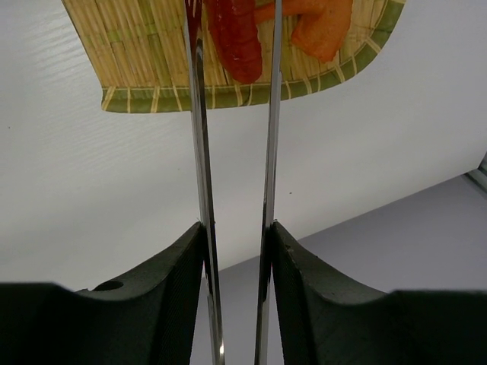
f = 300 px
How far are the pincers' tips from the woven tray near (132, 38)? About 12.8 centimetres straight-line.
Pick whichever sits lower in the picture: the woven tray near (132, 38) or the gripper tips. In the picture, the gripper tips appear lower than the woven tray near (132, 38).
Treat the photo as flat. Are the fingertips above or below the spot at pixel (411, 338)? The fingertips appear above the spot at pixel (411, 338) in the photo.
